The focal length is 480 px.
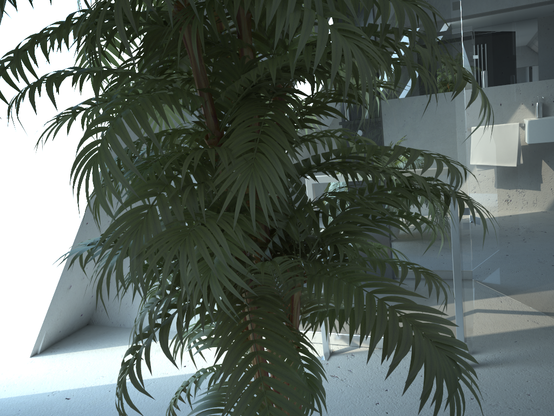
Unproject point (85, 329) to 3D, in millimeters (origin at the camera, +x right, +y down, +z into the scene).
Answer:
(-1184, 749, 2971)

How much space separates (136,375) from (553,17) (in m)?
2.53

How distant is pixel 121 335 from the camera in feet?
9.24

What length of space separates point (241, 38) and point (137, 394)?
5.71ft

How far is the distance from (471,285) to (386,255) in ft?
6.93

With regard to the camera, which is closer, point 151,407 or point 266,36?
point 266,36

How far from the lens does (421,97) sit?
2.00 m

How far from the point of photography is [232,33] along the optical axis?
3.38 feet

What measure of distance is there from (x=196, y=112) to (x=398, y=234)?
1.17 m

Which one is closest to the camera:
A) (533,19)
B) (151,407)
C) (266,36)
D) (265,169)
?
(265,169)

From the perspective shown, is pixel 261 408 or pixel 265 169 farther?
pixel 261 408

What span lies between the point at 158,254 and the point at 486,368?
5.94ft

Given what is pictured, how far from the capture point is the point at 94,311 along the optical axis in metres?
3.00

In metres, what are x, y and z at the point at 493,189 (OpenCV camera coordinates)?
(1.22, -0.10, 2.72)

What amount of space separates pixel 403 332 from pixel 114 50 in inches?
37.5

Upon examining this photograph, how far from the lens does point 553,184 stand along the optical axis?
2275mm

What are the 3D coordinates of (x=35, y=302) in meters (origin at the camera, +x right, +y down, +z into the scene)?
(-1.27, 0.50, 2.53)

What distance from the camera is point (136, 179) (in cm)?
80

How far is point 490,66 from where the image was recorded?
8.49ft

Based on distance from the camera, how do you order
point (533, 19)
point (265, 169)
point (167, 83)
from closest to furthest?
point (265, 169)
point (167, 83)
point (533, 19)

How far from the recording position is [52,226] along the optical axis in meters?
2.37

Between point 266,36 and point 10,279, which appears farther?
point 10,279

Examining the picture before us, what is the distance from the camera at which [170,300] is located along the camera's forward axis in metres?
0.96
